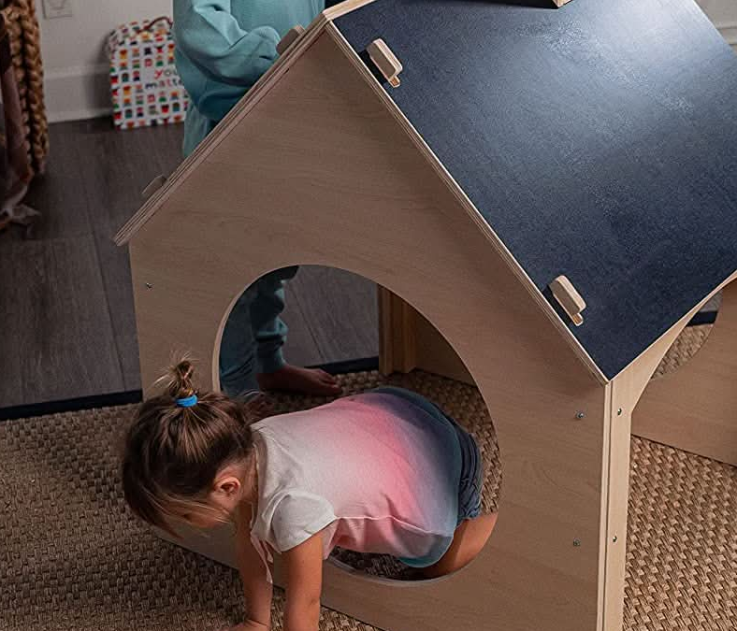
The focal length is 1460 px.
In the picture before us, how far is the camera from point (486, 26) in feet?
5.33

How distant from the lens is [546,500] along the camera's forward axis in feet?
5.36

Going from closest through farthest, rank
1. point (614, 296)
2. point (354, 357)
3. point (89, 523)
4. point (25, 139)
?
point (614, 296) → point (89, 523) → point (354, 357) → point (25, 139)

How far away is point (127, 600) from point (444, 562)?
0.43 meters

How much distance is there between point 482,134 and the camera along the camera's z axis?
1.56 m

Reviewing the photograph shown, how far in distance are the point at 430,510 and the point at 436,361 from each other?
0.68 m

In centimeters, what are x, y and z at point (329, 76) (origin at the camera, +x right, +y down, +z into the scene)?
(-4, -26, 154)

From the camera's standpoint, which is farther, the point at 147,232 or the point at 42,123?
the point at 42,123

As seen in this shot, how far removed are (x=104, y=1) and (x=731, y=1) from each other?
1.59m

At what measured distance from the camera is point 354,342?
2.59 metres

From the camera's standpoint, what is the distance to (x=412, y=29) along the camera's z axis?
157cm

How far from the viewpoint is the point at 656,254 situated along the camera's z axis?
1635mm

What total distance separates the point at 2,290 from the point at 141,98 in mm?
964

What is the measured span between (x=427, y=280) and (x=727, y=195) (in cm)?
42

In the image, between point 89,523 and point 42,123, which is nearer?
point 89,523

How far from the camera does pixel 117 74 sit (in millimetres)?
3586

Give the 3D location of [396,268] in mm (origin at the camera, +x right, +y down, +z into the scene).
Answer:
(30, -52, 1616)

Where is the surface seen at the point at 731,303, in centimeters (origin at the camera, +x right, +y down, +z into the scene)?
(51, -2, 207)

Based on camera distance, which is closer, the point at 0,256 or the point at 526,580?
the point at 526,580

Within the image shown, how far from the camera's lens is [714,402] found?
217 cm

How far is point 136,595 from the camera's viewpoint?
1971 millimetres

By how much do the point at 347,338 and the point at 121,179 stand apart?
3.16 feet

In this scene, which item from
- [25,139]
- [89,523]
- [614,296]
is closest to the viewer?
[614,296]
